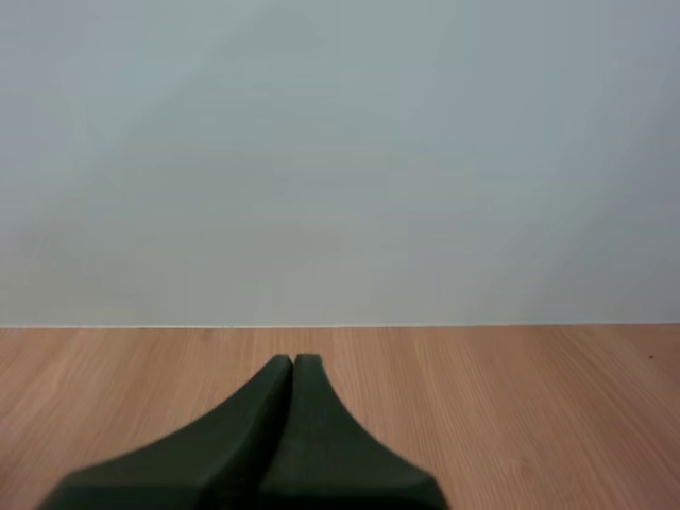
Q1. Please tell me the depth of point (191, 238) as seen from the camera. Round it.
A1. Close to 38 cm.

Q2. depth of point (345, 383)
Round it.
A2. Depth: 38 cm.

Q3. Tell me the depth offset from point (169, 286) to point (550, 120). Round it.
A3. I'd say -7 cm.

